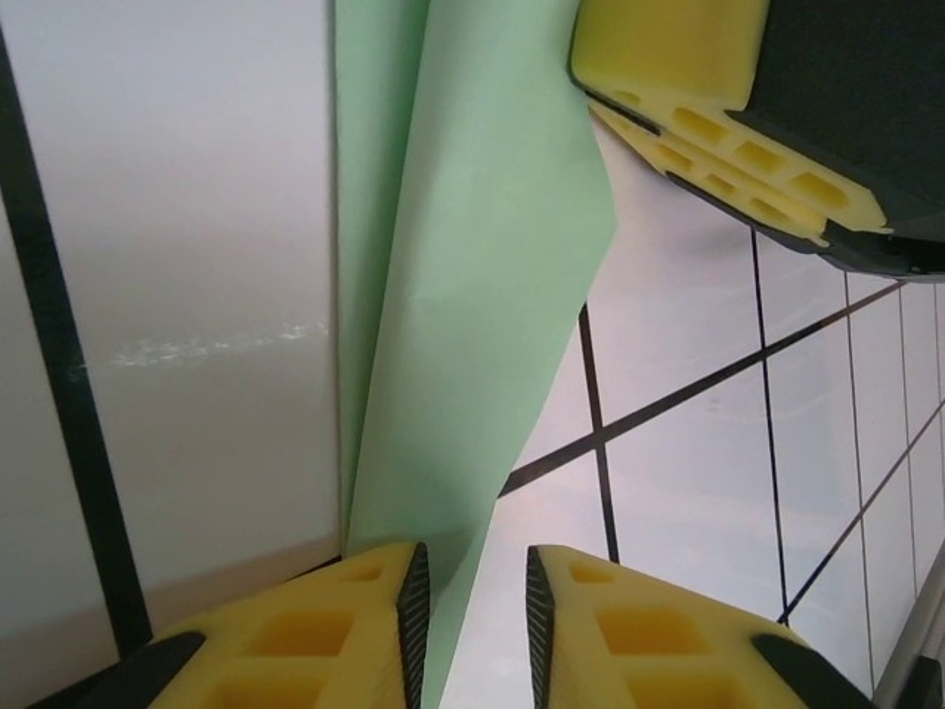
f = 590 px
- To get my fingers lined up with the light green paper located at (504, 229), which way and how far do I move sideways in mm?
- The side offset from the fingertips to the light green paper located at (504, 229) works out to 5 mm to the right.
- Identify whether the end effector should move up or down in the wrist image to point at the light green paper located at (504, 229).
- Per the wrist feed, pointing the jaws at the light green paper located at (504, 229) needs a move up.
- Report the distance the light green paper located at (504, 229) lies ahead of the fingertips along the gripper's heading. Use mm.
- The axial distance from the jaws to the light green paper located at (504, 229) is 43 mm.
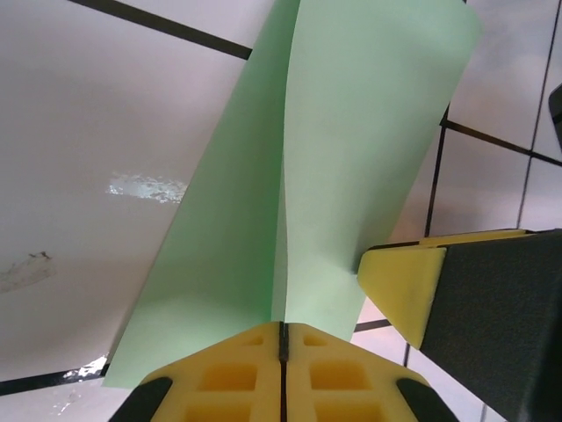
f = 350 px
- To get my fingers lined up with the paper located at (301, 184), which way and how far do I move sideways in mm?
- The side offset from the fingertips to the paper located at (301, 184) works out to 6 mm to the right.
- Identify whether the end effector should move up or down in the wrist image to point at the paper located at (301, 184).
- Per the wrist feed, pointing the jaws at the paper located at (301, 184) needs a move up.
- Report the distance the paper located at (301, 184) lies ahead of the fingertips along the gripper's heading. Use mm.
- The axial distance from the jaws to the paper located at (301, 184) is 51 mm.
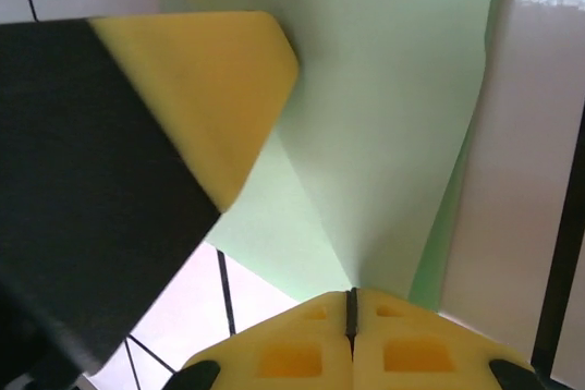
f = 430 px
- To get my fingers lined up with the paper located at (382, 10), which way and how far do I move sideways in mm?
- The side offset from the fingertips to the paper located at (382, 10) works out to 5 mm to the right.
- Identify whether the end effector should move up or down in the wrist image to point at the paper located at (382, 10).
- Per the wrist feed, pointing the jaws at the paper located at (382, 10) needs a move up.
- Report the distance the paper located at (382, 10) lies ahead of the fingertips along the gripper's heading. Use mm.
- The axial distance from the jaws to the paper located at (382, 10) is 17 mm.
